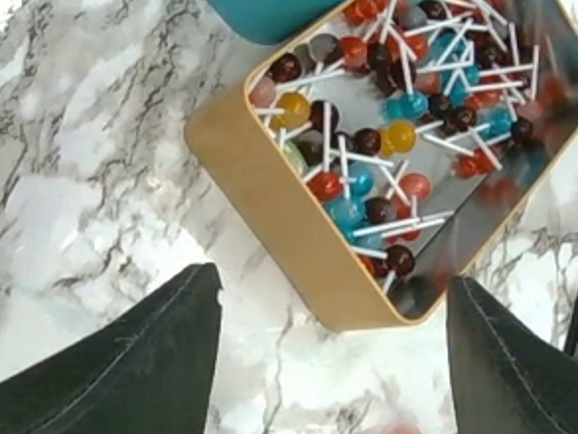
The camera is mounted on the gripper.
The gold tin at (417, 109) sits 36 centimeters from the camera.
Depth-wise, of the spot at (476, 431) and the spot at (279, 85), the nearer is the spot at (476, 431).
In camera coordinates, the spot at (391, 216) has a depth of 34 centimeters.
The scene depth at the spot at (490, 320) is 11 centimeters.
The estimated distance from the spot at (162, 85) to the gold tin at (417, 109) is 12 centimeters.
Looking through the camera, the spot at (162, 85) is about 31 centimeters away.
Seen from the camera, the spot at (361, 423) lies at a depth of 33 centimeters.
Along the camera's viewing axis, the spot at (257, 178) is 29 centimeters out.
